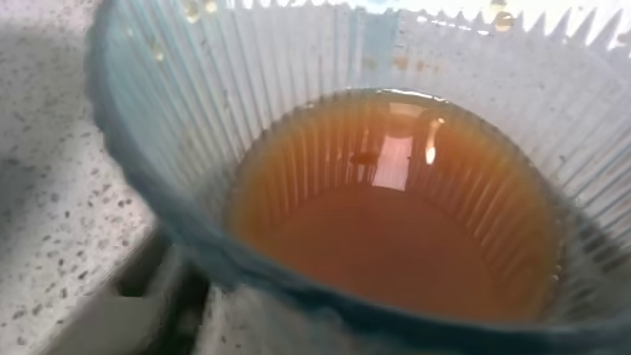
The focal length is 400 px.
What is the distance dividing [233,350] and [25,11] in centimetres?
22.8

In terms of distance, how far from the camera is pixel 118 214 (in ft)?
0.511

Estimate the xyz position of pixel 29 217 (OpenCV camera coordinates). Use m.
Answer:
(-0.108, 0.015, 0.155)

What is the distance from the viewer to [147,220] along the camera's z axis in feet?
0.502

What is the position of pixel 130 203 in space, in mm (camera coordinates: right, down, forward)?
(-71, 10, 158)

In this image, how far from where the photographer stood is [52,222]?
154 millimetres

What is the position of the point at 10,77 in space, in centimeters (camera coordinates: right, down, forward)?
(-14.7, -4.8, 20.3)

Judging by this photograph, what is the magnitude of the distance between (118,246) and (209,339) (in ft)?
0.165

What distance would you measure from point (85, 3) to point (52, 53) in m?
0.046

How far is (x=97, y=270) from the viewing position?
0.142 metres

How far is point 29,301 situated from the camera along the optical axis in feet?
0.446

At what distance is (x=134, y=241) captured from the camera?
0.487 ft

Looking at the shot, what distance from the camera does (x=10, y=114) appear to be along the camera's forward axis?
0.188 metres

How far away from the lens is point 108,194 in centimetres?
16.1

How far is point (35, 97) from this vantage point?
19.4 centimetres

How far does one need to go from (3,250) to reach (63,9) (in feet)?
0.503
